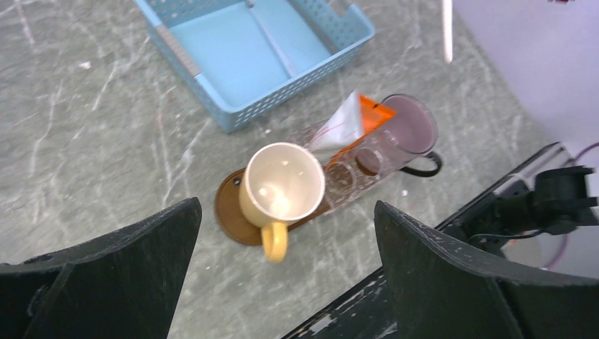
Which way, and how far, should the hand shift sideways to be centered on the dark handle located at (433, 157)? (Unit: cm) Looks like 18.4 cm right.
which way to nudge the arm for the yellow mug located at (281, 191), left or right I'd say left.
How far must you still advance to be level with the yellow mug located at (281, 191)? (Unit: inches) Close to 5.8 in.
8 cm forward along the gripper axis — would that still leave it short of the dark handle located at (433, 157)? Yes.
